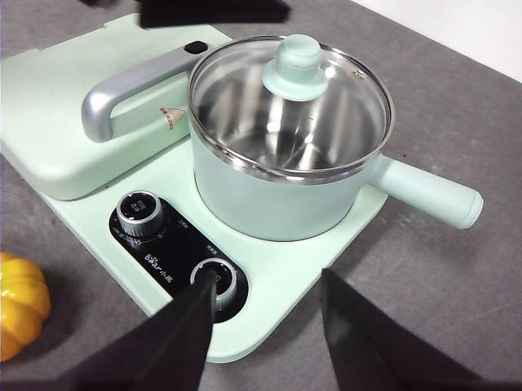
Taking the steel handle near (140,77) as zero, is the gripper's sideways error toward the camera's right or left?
right
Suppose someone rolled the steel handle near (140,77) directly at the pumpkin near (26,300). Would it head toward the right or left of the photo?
left
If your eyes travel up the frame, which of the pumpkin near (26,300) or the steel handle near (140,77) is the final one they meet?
the steel handle
